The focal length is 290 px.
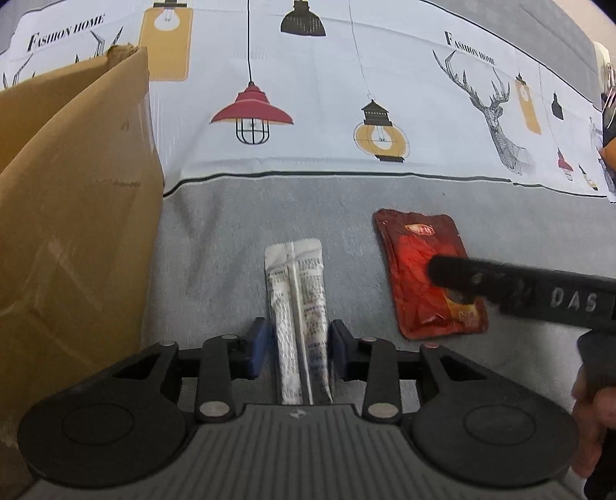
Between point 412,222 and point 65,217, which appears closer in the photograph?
point 65,217

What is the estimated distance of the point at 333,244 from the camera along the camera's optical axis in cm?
20.6

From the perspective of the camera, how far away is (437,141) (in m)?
0.295

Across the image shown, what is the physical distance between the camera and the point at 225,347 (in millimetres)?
96

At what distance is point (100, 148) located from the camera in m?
0.100

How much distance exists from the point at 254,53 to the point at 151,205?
20.5 centimetres

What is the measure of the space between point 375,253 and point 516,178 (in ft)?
0.972

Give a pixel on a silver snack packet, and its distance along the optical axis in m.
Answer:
(298,308), 0.155 m

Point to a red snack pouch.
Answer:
[427,272]

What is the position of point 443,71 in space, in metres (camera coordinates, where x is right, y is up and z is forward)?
(0.206, 0.268, 0.308)

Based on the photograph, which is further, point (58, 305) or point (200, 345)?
point (200, 345)

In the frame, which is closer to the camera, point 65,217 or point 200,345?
point 65,217

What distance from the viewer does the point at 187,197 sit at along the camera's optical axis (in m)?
0.219

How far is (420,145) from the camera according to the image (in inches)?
11.29

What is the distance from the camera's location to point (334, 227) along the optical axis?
21.5 cm

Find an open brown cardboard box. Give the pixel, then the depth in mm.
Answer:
(65, 231), 78 mm

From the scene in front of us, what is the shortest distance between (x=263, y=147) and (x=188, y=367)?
0.681 feet

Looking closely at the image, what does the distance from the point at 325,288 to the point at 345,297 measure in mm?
14

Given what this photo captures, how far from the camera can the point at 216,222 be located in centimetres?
20.6

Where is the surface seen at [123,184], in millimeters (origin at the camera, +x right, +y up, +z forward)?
(-96, 41, 134)
